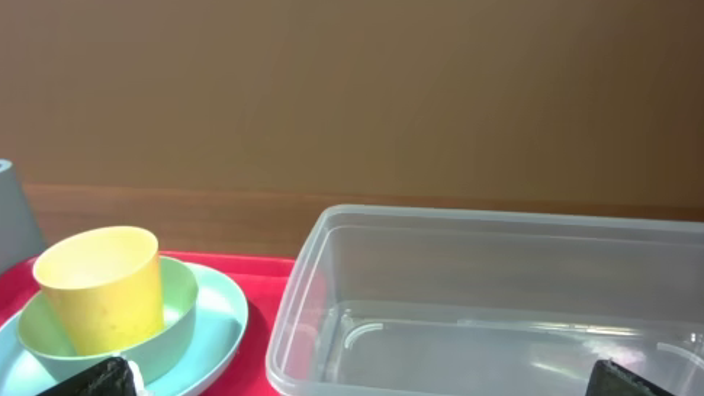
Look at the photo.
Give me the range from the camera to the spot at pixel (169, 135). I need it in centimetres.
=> ~62.6 cm.
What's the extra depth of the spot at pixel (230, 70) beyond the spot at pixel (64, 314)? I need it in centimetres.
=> ~29.5 cm.
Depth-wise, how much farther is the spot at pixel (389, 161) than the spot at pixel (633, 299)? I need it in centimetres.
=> ~25.2 cm.
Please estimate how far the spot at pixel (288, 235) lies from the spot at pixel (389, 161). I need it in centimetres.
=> ~17.4 cm.
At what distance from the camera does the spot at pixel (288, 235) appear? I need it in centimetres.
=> ~52.5 cm.
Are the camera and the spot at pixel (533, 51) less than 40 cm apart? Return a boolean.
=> False
